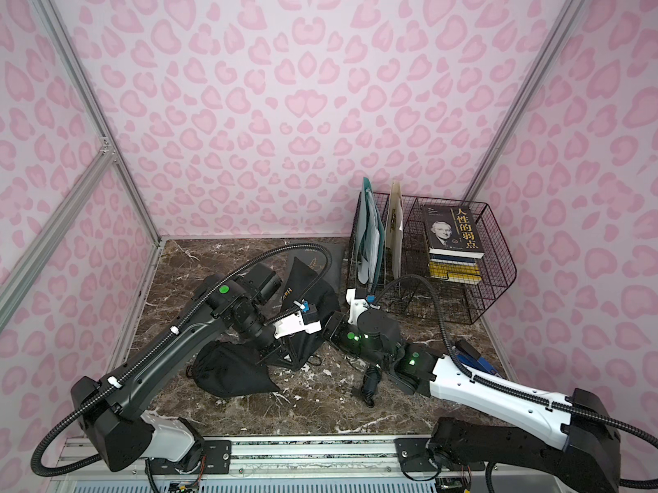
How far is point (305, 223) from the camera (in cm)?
123.2
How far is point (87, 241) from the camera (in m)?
0.87
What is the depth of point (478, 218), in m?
1.02
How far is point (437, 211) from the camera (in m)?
1.00
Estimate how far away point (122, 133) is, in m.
0.94
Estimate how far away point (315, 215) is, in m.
1.20
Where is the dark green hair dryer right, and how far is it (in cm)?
(372, 374), 84.8 cm
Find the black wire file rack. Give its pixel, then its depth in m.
(429, 247), 0.893 m
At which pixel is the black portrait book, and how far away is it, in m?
(451, 229), 0.941 m
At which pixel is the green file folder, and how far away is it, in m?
(372, 259), 0.920 m
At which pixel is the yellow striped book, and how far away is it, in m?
(462, 268), 0.975 m
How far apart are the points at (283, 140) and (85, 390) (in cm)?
83.3
